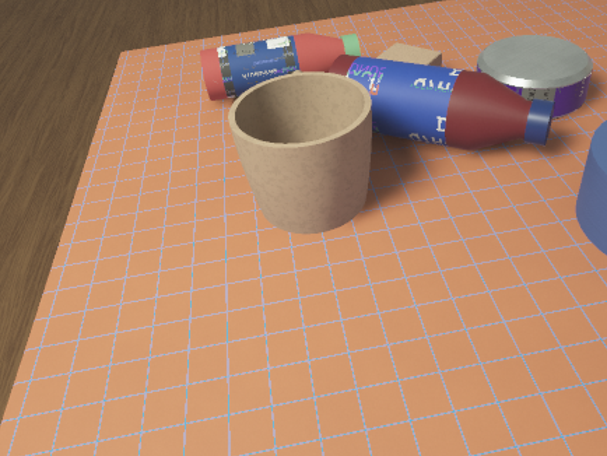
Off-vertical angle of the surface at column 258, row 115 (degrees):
3
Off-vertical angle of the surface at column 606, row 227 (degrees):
0
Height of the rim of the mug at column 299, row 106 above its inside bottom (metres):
0.066
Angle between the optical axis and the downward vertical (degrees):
47
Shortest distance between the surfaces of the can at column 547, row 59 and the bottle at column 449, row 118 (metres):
0.014
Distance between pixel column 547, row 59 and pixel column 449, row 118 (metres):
0.112
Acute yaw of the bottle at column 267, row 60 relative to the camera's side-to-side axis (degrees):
8
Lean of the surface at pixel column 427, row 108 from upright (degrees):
26
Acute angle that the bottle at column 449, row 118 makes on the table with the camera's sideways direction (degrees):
29
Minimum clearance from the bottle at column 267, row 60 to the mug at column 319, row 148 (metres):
0.063
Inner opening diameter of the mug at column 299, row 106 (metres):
0.078
